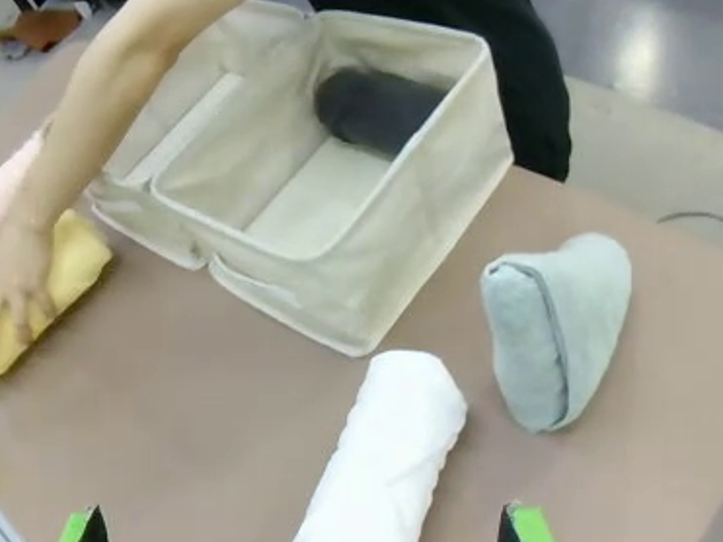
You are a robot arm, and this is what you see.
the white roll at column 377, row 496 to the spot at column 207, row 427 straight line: 21.9 centimetres.
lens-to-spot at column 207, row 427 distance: 63.1 centimetres.
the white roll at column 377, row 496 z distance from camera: 47.6 centimetres.
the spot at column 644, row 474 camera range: 50.7 centimetres.
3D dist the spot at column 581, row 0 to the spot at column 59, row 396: 216.3 centimetres.
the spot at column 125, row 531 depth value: 58.8 centimetres.
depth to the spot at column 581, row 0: 224.1 centimetres.
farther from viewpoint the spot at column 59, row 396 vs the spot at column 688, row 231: The spot at column 688, row 231.
